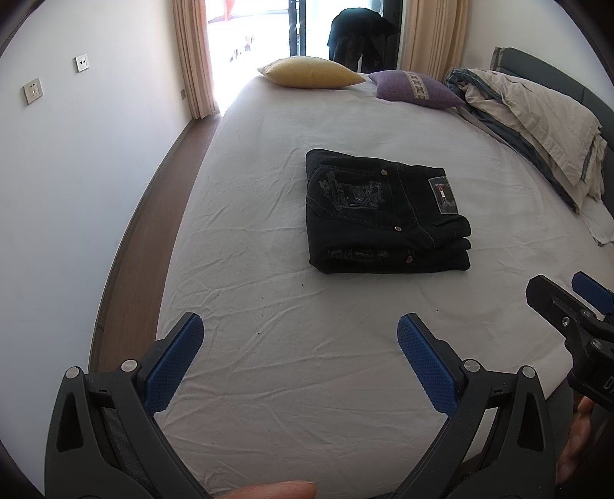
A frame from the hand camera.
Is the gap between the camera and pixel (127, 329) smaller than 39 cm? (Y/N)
N
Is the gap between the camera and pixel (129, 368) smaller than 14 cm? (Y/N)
Y
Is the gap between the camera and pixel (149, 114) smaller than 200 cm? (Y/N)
Y
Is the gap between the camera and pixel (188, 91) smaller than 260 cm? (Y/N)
Y
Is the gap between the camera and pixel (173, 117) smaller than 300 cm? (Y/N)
Y
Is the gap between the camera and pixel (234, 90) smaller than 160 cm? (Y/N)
N
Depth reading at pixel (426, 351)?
7.8 cm
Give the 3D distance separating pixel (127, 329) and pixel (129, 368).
120.8 cm
